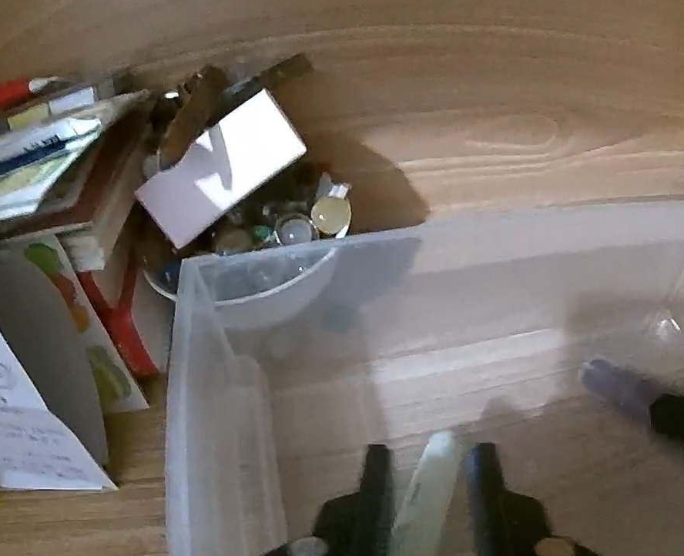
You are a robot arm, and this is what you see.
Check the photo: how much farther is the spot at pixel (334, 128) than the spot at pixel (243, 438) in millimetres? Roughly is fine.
Approximately 85 mm.

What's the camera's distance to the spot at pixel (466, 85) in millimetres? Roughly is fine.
Around 260 mm.

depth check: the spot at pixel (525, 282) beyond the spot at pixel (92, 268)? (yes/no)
Yes

